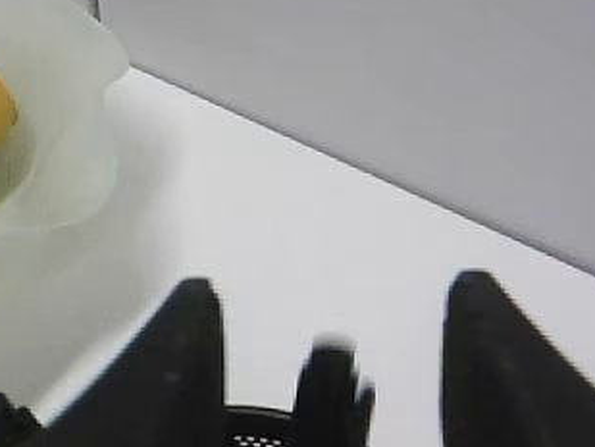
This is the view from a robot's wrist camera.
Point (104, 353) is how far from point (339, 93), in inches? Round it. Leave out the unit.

5

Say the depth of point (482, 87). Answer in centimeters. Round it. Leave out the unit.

31

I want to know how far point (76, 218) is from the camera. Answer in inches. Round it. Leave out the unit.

12

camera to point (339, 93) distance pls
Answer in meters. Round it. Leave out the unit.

0.35

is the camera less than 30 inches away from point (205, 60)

Yep

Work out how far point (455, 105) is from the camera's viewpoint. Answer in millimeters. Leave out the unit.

325

